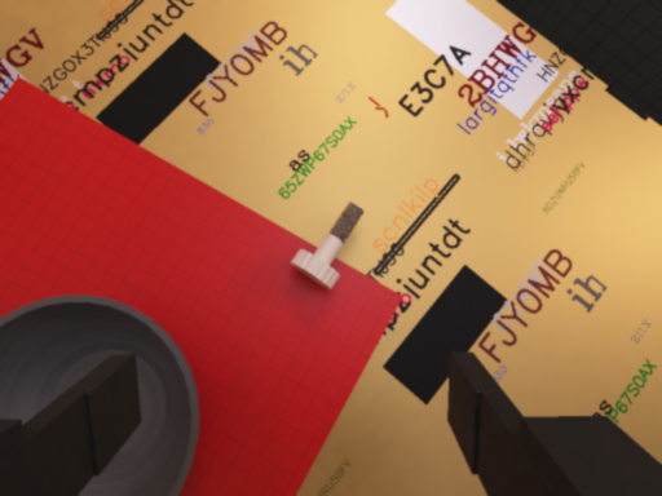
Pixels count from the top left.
[request] How do I reposition the tool tip sideways and up or down so it's aimed at the bolt? Use a full sentence.
[reply] Aligning the claw with the bolt in the gripper's own frame takes 0.8 cm right and 2.0 cm up.
[request] In the picture from the camera on the wrist, what's the up/down difference between the spot at pixel x=255, y=141 and the gripper's direction line? Use a full sentence.
[reply] In the gripper frame, the vertical correction needed to align with the spot at pixel x=255, y=141 is 7.5 cm up.
[request] How far forward, along the gripper's axis, is the bolt from the tips of the jaws? Use a full sentence.
[reply] Ignoring sideways offset, the bolt is ahead of the fingertips along the gripper's axis by 10.3 cm.
[request] Side of the bowl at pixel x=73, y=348 with respect to the end effector: left or right? Use a full sentence.
[reply] To line up with the bowl, the gripper must shift left.
[request] What about the spot at pixel x=100, y=287, within 27 cm of the jaw tips? (yes/no)
[reply] Yes
[request] How far must the arm move sideways so the gripper is aligned with the spot at pixel x=255, y=141? Use a full sentence.
[reply] Lining my fingers up with the spot at pixel x=255, y=141 takes a sideways move of 3.4 cm left.
